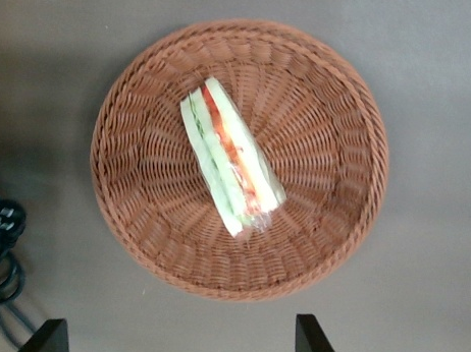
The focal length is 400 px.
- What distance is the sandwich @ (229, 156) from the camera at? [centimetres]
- approx. 34.4 centimetres
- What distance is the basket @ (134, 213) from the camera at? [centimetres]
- approx. 43.1 centimetres
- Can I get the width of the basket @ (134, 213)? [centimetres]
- approx. 28.9 centimetres
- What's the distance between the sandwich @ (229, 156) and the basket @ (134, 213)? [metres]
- approx. 0.148 metres
